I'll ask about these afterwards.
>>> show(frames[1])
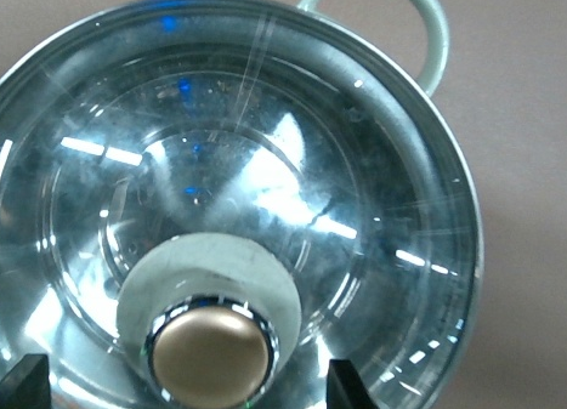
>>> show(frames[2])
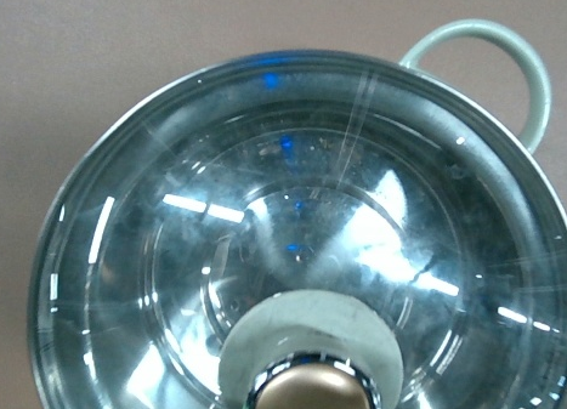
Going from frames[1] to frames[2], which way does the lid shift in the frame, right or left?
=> right
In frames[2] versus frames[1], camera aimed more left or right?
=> left
